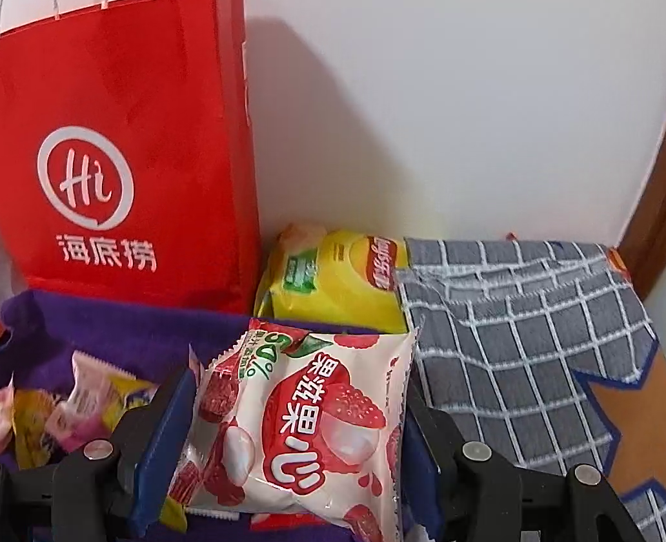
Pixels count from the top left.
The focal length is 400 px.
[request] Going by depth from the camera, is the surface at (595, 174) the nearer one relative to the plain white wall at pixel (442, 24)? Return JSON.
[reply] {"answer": false}
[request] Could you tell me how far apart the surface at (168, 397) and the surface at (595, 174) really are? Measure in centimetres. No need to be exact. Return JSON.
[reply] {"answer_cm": 46}
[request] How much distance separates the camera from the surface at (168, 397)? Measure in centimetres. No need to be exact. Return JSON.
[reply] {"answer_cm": 9}
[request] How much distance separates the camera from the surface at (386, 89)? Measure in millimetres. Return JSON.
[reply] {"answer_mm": 314}
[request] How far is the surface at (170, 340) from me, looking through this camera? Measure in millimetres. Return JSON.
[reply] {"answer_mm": 311}
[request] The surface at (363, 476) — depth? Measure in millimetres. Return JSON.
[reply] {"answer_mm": 92}
